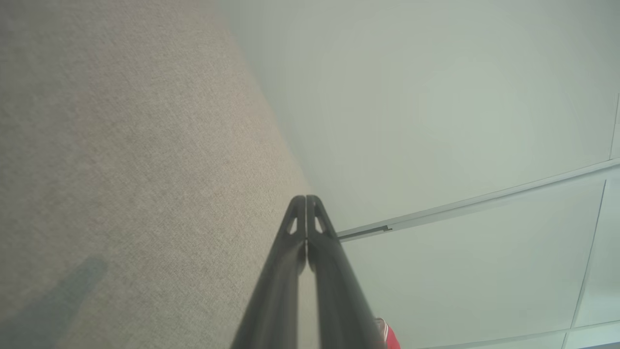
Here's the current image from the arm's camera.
Estimate the distance from the camera to point <504, 38>.

16.8 inches

For my depth test, please say which of point <61, 263> and point <132, 100> is the farther object.

point <132, 100>

How far off is point <153, 117> from point <261, 103>?

8.2 inches

camera distance: point <153, 117> less than point <54, 324>? (Y/N)

N

At what distance from the camera does point <123, 158> appear?

6.0 inches

distance from camera to point <261, 103>?

14.7 inches

